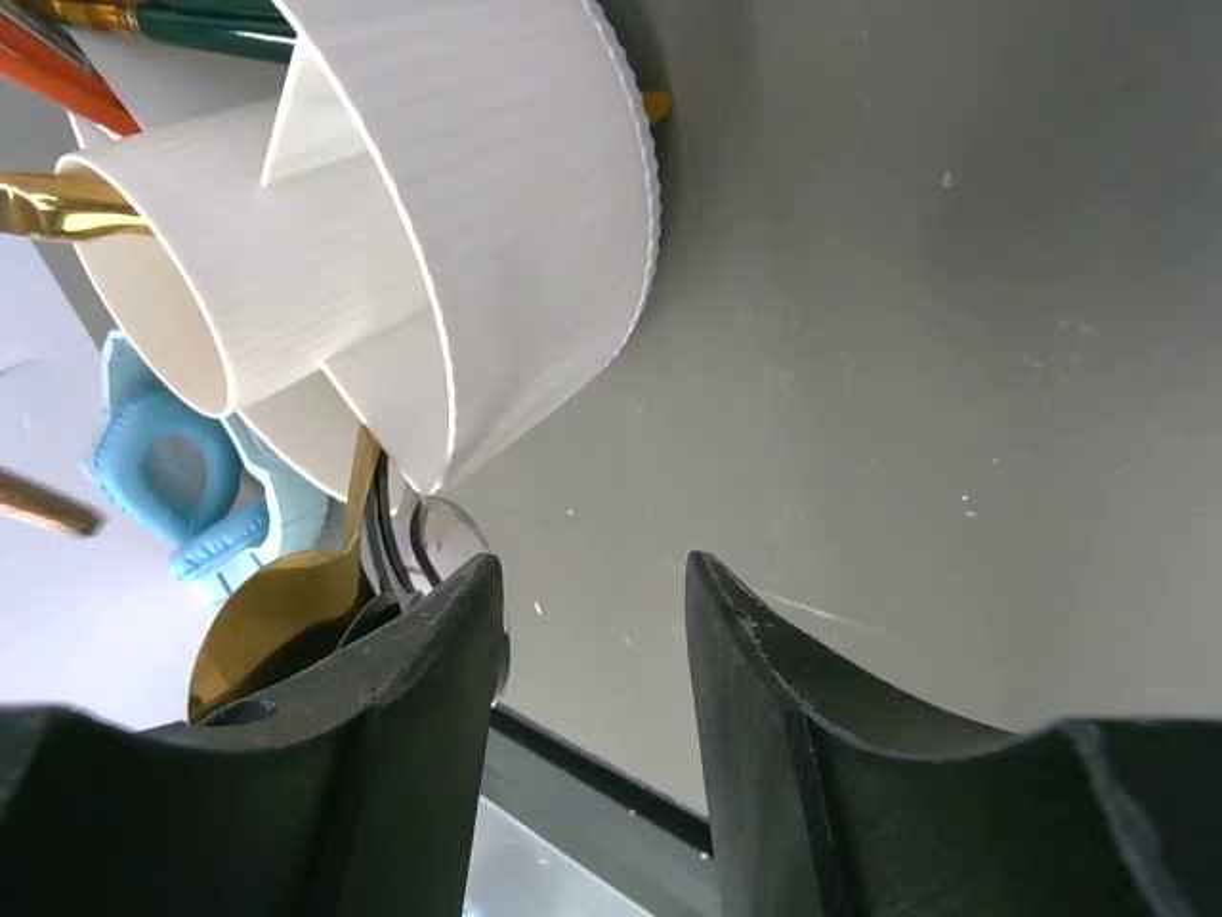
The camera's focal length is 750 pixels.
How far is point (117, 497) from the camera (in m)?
0.508
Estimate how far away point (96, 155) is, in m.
0.147
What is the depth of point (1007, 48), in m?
0.143
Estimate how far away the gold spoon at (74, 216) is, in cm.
16.2
